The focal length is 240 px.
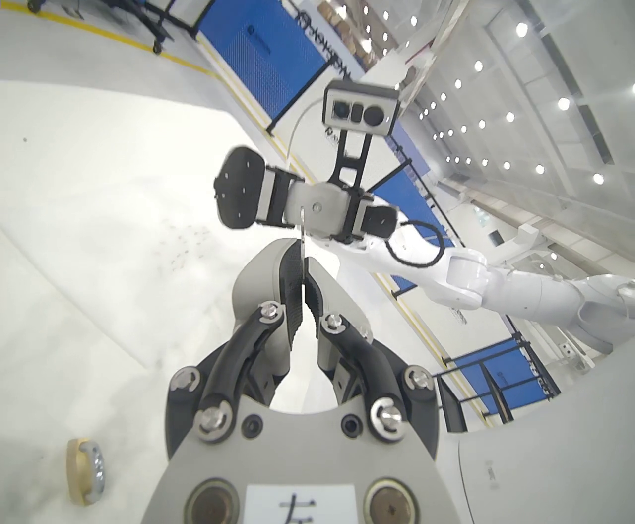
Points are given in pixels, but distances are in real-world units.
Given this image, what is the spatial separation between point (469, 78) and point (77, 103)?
750.4 cm

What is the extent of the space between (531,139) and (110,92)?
707.2cm

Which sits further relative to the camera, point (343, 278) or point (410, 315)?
point (410, 315)

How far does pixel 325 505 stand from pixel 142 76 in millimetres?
2360

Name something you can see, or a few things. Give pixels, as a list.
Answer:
- key (303, 243)

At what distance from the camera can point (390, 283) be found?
3669 mm

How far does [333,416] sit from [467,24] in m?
7.307

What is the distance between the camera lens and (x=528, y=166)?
5.207m

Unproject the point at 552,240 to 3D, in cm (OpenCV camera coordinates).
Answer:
(528.7, -48.6, 483.0)

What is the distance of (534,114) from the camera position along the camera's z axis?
14.142 ft

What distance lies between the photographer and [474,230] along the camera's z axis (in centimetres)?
577.8

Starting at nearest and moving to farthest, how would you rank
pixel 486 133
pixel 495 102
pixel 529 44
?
pixel 529 44
pixel 495 102
pixel 486 133

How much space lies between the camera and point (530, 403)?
12.154 ft

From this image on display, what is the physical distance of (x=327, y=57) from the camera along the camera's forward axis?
98.28 inches

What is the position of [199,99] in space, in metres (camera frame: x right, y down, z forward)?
(-0.982, -1.458, 2.049)

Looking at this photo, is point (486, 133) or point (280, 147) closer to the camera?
point (280, 147)

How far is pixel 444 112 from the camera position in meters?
6.140

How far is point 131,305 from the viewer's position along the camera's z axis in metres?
0.253
